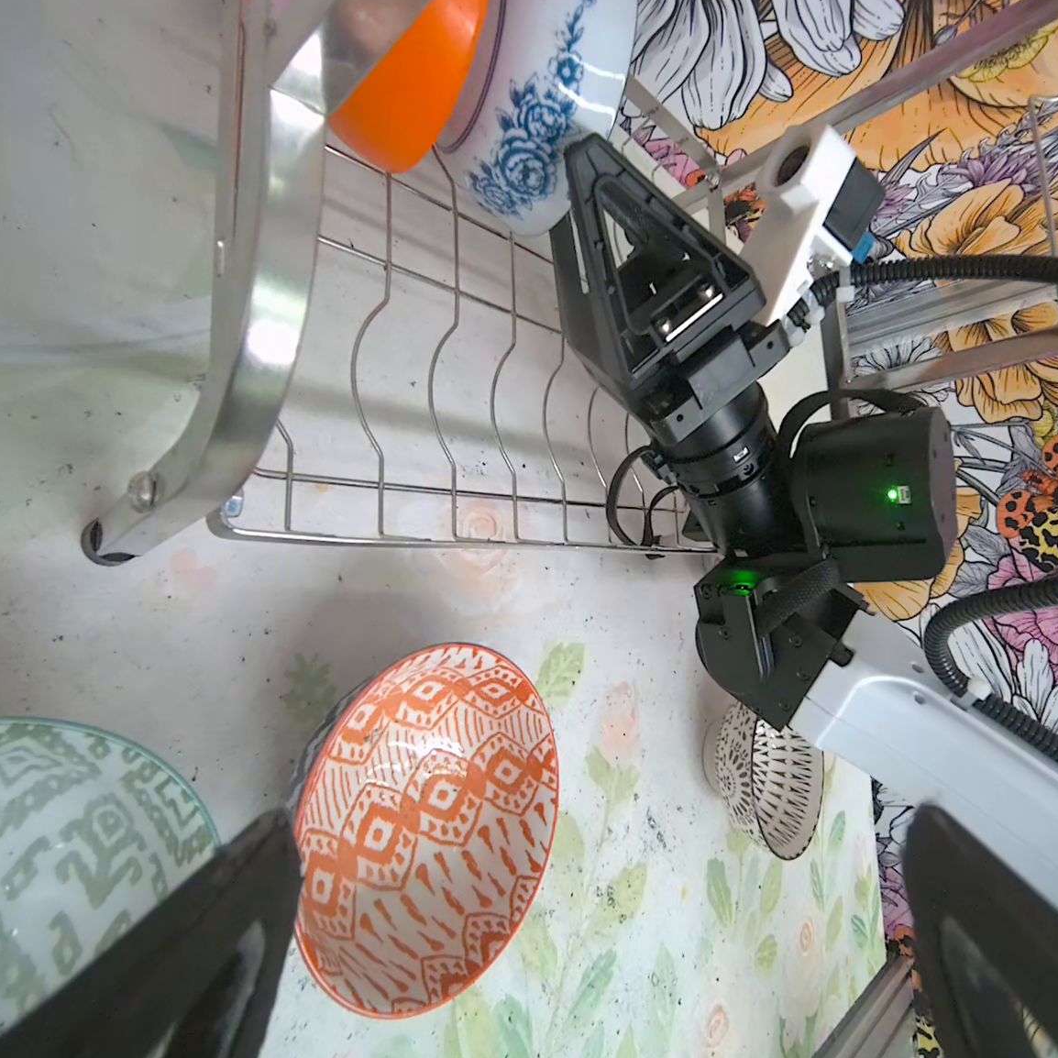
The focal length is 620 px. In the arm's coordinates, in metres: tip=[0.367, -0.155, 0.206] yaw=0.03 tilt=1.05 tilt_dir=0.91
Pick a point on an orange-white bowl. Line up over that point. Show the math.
Orange-white bowl: pixel (428, 800)
Going straight down, the gripper lands at: (181, 755)
Offset right in the image ~ 0.096 m
Offset up in the image ~ -0.025 m
Image right, in the arm's axes = (cos(yaw), sin(yaw)) = (cos(0.03), sin(0.03)) = (1.000, 0.030)
Image up, in the arm's axes = (-sin(yaw), cos(yaw)) = (-0.030, 1.000)
Move = offset right * image right + offset up * image up = 0.096 * (1.000, 0.030) + (-0.025) * (-0.030, 1.000) = (0.097, -0.022) m
Target = tip + move = (0.367, -0.155) + (0.097, -0.022) = (0.464, -0.177) m
Length of the move = sqrt(0.097**2 + (-0.022)**2) = 0.099 m
Lined up already (within 0.02 m)? 0.099 >= 0.02, so no
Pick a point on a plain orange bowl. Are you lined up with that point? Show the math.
Plain orange bowl: pixel (398, 109)
Going straight down, the gripper lands at: (181, 755)
Offset right in the image ~ 0.003 m
Offset up in the image ~ 0.192 m
Image right, in the arm's axes = (cos(yaw), sin(yaw)) = (cos(0.03), sin(0.03)) = (1.000, 0.030)
Image up, in the arm's axes = (-sin(yaw), cos(yaw)) = (-0.030, 1.000)
Move = offset right * image right + offset up * image up = 0.003 * (1.000, 0.030) + 0.192 * (-0.030, 1.000) = (-0.003, 0.192) m
Target = tip + move = (0.367, -0.155) + (-0.003, 0.192) = (0.364, 0.037) m
Length of the move = sqrt((-0.003)**2 + 0.192**2) = 0.192 m
Lined up (within 0.02 m)? 0.192 >= 0.02, so no
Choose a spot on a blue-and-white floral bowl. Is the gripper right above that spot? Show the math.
Blue-and-white floral bowl: pixel (556, 37)
Going straight down, the gripper lands at: (181, 755)
Offset right in the image ~ 0.041 m
Offset up in the image ~ 0.228 m
Image right, in the arm's axes = (cos(yaw), sin(yaw)) = (cos(0.03), sin(0.03)) = (1.000, 0.030)
Image up, in the arm's axes = (-sin(yaw), cos(yaw)) = (-0.030, 1.000)
Move = offset right * image right + offset up * image up = 0.041 * (1.000, 0.030) + 0.228 * (-0.030, 1.000) = (0.034, 0.229) m
Target = tip + move = (0.367, -0.155) + (0.034, 0.229) = (0.401, 0.074) m
Length of the move = sqrt(0.034**2 + 0.229**2) = 0.232 m
Lined up (within 0.02 m)? 0.232 >= 0.02, so no
